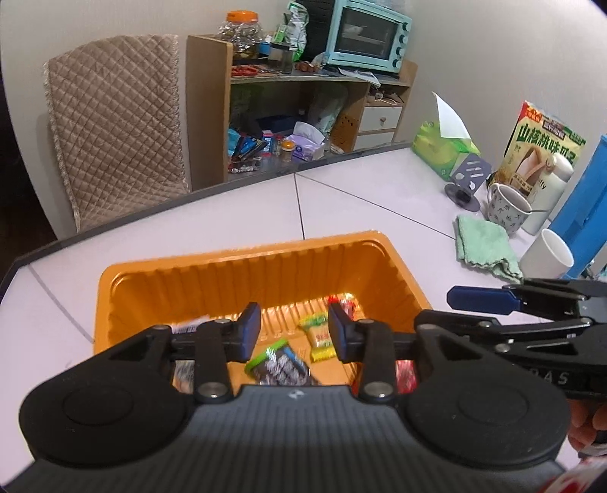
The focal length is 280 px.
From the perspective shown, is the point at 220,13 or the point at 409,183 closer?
the point at 409,183

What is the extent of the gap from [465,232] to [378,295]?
0.23 m

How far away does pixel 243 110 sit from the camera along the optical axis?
1139mm

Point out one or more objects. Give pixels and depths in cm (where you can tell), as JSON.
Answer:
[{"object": "dark green-edged snack packet", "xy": [279, 364], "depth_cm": 21.7}, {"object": "orange tray", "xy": [235, 261], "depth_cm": 23.7}, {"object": "cluttered shelf", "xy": [288, 113]}]

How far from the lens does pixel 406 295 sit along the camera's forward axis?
0.794 feet

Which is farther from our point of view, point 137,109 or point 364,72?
point 364,72

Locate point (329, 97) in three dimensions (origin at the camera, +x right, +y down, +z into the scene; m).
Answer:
(0.142, -0.615, 1.113)

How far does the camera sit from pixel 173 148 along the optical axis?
864 mm

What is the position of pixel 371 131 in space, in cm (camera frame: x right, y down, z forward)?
(34.1, -48.7, 118.3)

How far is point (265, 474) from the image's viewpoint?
37 millimetres

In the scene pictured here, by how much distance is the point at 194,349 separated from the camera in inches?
3.42

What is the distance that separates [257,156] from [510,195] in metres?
0.81

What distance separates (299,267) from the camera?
26.4 centimetres

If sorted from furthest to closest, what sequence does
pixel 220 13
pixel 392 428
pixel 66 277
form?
pixel 220 13 > pixel 66 277 > pixel 392 428

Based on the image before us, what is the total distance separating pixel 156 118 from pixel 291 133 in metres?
0.55

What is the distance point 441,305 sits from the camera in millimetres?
315

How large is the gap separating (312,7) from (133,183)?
0.94 m

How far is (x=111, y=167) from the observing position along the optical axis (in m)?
0.77
